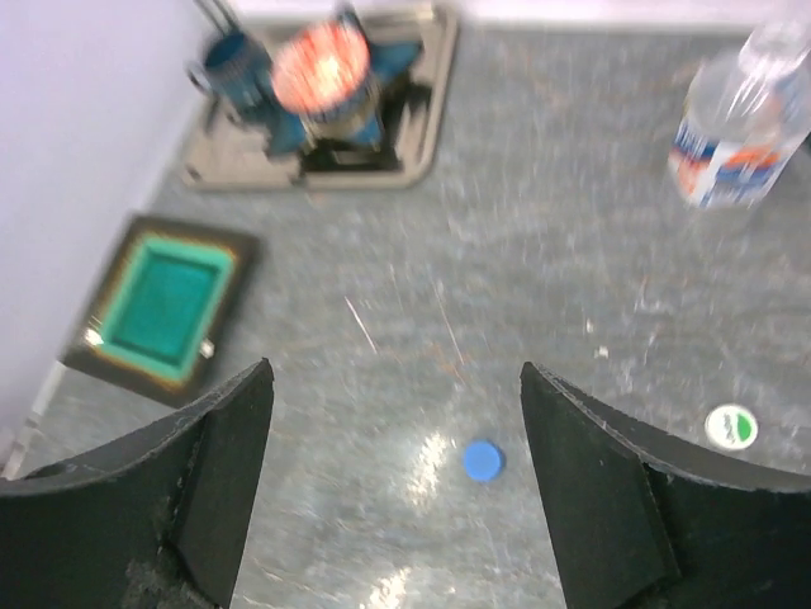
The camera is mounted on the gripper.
How far left or right of the fingertips is the blue cap located at (483, 456)?
A: right: 2.8 inches B: left: 2.8 inches
-> A
tcp to the bottle located at (748, 107) along the approach axis, how far
A: 7.8 inches B: 4.4 inches C: 1.4 inches D: 2.5 inches
-> A
How far apart sideways are the gripper tips and the bottle located at (748, 107), and in what direction?
A: left: 8.3 inches B: right: 8.3 inches
-> B
What distance along the pointing axis separates the jaws from the blue cap located at (483, 456)?
A: 7.1 inches B: 2.0 inches C: 3.7 inches D: 1.0 inches
-> C
